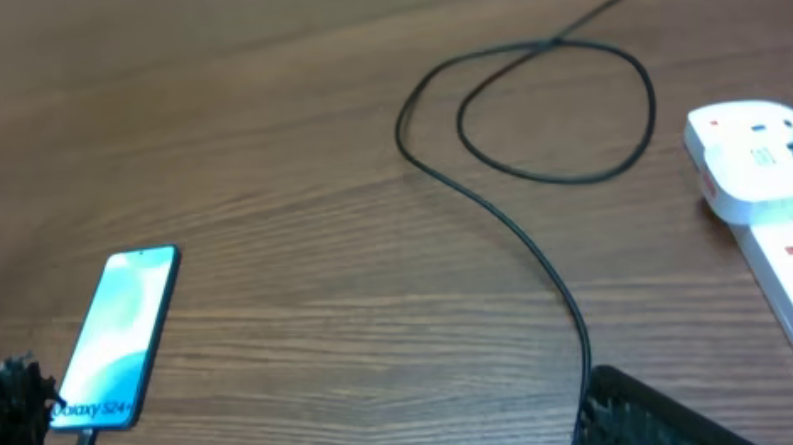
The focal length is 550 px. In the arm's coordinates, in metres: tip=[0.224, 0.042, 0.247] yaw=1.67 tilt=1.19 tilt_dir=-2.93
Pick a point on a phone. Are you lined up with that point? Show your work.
Phone: at (107, 376)
Where the gripper would land if lowered vertically: below the image
Gap right in the image ≈ -0.242 m
Gap up in the image ≈ 0.140 m
Image right, in the arm's axes = (cos(yaw), sin(yaw)) = (cos(1.67), sin(1.67)) = (-0.099, 0.995)
Image up, in the arm's axes = (-sin(yaw), cos(yaw)) = (-0.995, -0.099)
Move = gap right × image right + gap up × image up = -0.242 × (-0.099, 0.995) + 0.140 × (-0.995, -0.099) = (-0.115, -0.255) m
New position = tip + move = (0.224, 0.042) + (-0.115, -0.255) = (0.109, -0.213) m
Distance to move = √((-0.115)² + (-0.255)²) = 0.280 m
Lined up (within 0.02 m)? 0.280 ≥ 0.02, so no
